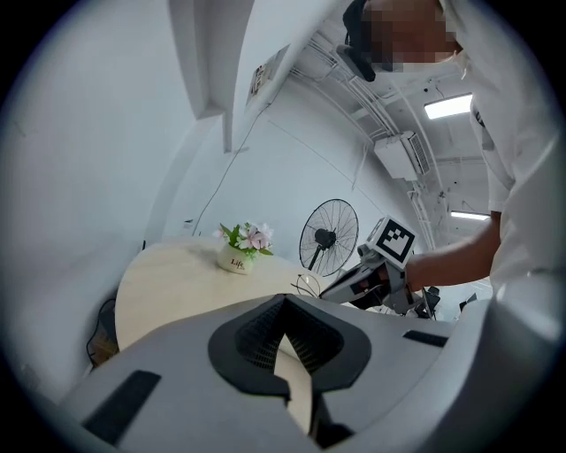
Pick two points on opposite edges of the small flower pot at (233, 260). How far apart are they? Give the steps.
True span ~ 12.3 cm
Edge pixels: (218, 253), (252, 268)
Span in the image = sqrt((252 - 218)**2 + (268 - 253)**2) = 37 px
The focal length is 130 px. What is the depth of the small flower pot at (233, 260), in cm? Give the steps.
Distance from the camera = focal length * true span / span in the image = 130 * 12.3 / 37 = 43.2 cm
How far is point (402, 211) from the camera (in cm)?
287.2
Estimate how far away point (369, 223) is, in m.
2.346
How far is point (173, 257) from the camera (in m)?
0.301
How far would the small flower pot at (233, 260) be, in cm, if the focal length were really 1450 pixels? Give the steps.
Distance from the camera = focal length * true span / span in the image = 1450 * 12.3 / 37 = 482.0 cm
